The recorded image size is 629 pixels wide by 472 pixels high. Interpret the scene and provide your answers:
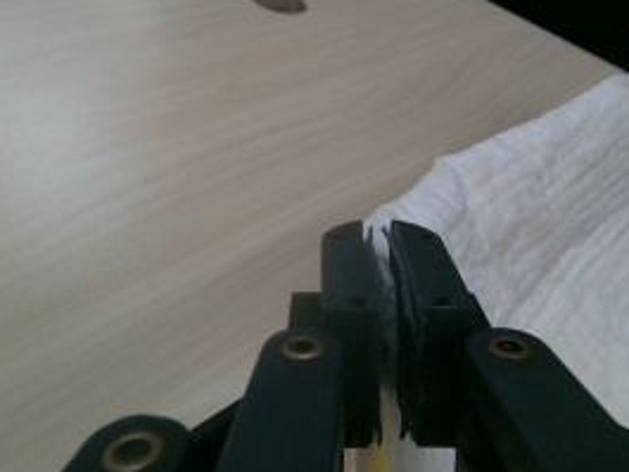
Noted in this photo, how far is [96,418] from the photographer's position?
0.17 metres

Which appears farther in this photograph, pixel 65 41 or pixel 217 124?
pixel 65 41

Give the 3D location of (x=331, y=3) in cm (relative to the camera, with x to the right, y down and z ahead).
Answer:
(1.5, -21.0, 46.3)

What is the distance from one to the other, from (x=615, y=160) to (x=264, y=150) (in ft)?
0.60

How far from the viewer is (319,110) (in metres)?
0.33

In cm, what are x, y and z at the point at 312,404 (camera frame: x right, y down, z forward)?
(0.0, 2.0, 6.1)

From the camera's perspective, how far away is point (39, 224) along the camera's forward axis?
22.4cm

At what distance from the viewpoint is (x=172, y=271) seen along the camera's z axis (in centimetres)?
22.0

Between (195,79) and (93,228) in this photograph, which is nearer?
(93,228)

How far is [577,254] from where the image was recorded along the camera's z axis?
0.25 m

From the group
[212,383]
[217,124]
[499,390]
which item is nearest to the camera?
[499,390]

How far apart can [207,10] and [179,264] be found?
0.26m

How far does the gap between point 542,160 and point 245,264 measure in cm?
14.0

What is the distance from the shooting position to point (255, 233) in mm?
246

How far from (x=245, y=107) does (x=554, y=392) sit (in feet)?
0.93

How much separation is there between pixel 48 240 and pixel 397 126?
0.715 feet

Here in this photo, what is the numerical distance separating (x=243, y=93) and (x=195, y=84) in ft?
0.10

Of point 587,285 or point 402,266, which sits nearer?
point 402,266

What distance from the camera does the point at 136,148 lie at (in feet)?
0.89

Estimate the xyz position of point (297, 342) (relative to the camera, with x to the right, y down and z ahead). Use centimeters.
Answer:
(-0.2, 1.5, 7.4)

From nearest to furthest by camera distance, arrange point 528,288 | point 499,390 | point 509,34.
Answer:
point 499,390, point 528,288, point 509,34

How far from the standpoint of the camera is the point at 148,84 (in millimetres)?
315

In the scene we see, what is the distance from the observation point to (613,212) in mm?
263
